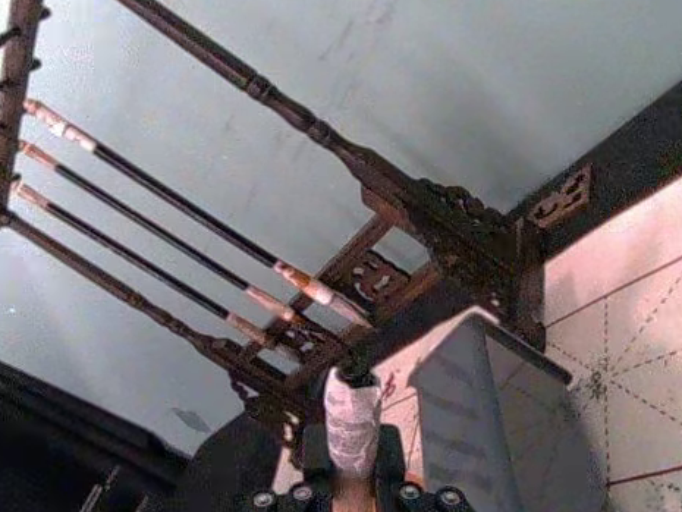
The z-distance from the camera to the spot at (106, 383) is 0.95 meters.
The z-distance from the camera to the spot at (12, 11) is 0.32 meters.
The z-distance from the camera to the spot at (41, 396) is 1.00 meters.
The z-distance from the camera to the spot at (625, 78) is 0.36 meters.
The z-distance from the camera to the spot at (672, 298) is 0.26 meters.
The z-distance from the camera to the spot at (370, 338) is 0.54 meters.
